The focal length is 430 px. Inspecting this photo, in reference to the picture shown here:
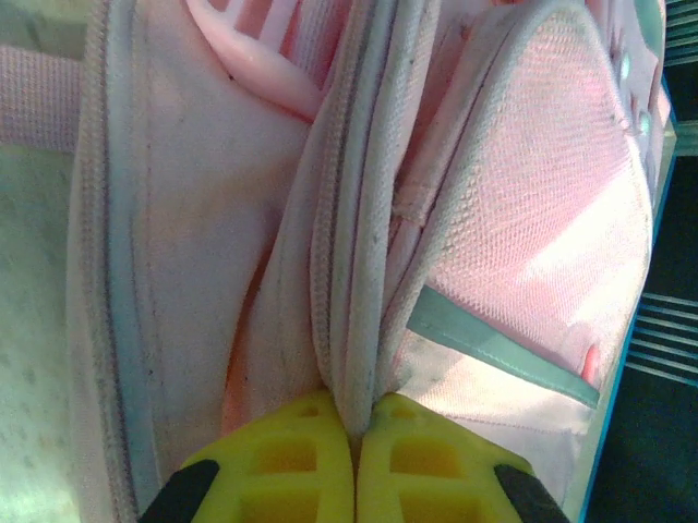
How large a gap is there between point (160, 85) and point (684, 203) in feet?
2.63

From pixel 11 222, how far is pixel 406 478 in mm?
121

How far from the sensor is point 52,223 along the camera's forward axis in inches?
4.75

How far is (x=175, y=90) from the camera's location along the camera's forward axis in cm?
9.8

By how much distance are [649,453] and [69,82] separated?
0.77 m

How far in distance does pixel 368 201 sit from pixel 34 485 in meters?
0.14

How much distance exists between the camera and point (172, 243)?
0.10m

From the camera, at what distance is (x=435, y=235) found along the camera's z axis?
8.8cm

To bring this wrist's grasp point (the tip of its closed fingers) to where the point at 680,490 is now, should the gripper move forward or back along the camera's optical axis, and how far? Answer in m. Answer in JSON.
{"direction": "forward", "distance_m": 0.478}

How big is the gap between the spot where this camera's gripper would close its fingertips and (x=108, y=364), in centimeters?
5.6

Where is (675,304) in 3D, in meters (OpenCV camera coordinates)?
(0.489, 0.065, 0.628)

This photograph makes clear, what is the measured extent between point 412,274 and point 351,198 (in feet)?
0.07

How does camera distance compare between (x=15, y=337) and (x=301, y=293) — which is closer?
(x=301, y=293)

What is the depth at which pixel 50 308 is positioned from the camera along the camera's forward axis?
0.12 meters

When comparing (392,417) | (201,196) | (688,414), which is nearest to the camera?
(392,417)

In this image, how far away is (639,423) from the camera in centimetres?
61.8

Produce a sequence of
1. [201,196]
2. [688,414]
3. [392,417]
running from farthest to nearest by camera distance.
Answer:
[688,414]
[201,196]
[392,417]

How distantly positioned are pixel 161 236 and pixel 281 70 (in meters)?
0.05

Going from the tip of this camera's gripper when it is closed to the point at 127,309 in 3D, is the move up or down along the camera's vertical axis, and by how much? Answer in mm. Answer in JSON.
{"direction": "up", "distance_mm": 23}

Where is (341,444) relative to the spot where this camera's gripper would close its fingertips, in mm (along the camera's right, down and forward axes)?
(-2, -5, -25)

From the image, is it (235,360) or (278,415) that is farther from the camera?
(235,360)

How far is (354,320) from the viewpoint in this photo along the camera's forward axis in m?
0.08

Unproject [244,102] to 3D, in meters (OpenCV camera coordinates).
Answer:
(-0.026, -0.040, 0.107)

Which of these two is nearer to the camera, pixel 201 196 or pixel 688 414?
pixel 201 196

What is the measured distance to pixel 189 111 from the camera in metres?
0.10

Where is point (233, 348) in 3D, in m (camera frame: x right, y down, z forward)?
(-0.028, 0.021, 0.104)

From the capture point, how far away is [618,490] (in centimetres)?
61.3
